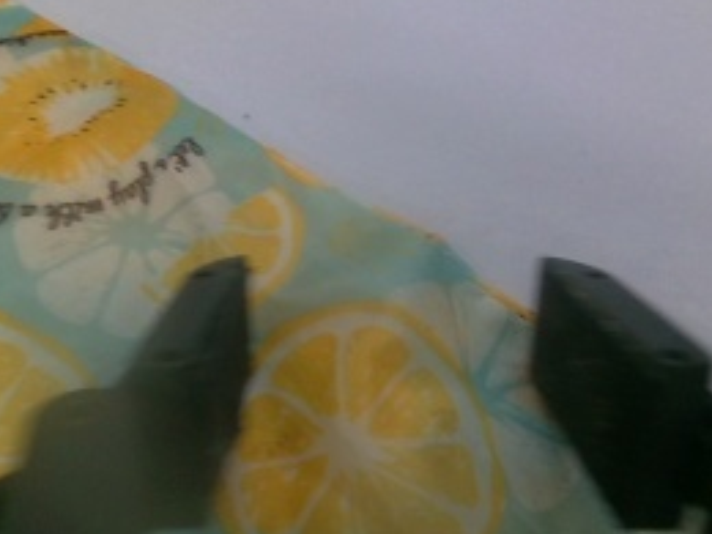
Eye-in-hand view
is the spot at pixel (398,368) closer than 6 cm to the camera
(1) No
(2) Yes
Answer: (1) No
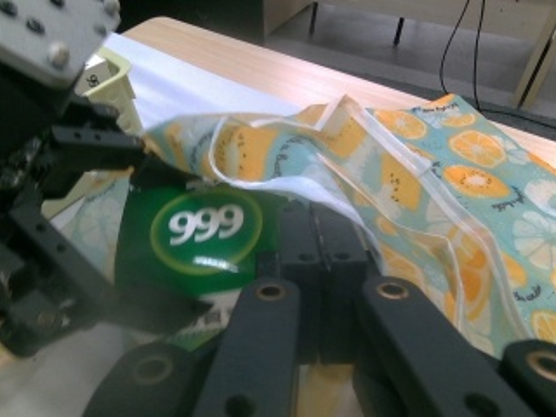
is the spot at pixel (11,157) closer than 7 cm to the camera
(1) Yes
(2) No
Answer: (2) No
